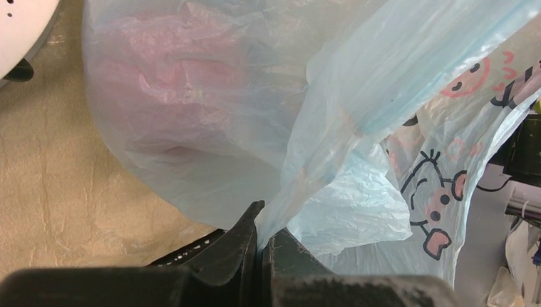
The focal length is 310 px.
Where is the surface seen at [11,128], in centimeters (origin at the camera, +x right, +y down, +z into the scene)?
(-13.7, -1.3, 16.6)

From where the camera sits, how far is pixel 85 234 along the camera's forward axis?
196mm

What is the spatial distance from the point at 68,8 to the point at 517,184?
861 millimetres

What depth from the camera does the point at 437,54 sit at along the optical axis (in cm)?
8.8

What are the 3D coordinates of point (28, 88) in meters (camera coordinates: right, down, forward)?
(-0.129, -0.034, 0.167)

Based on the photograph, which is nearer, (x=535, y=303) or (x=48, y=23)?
(x=48, y=23)

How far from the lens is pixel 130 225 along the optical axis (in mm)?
212

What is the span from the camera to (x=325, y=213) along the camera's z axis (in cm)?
14.2

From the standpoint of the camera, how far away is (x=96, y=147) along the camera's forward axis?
0.625 ft

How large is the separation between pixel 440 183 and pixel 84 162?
0.745ft

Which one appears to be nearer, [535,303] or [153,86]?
[153,86]

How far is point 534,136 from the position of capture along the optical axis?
0.353 meters

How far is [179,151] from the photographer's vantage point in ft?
0.641

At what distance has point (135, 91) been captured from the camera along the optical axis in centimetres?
18.0

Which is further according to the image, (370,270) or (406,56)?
(370,270)

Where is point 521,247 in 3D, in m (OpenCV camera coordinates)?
(0.685, 0.256, 0.797)

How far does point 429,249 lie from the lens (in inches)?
7.67

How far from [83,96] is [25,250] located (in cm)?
9.6

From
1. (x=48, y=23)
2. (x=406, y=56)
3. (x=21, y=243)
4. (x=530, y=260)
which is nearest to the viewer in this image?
(x=406, y=56)

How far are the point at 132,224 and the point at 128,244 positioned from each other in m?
0.014

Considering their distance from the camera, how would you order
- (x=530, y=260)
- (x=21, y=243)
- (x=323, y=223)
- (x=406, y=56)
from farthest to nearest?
(x=530, y=260), (x=21, y=243), (x=323, y=223), (x=406, y=56)

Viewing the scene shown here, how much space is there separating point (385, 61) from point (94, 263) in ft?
0.696

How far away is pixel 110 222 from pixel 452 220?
0.733ft
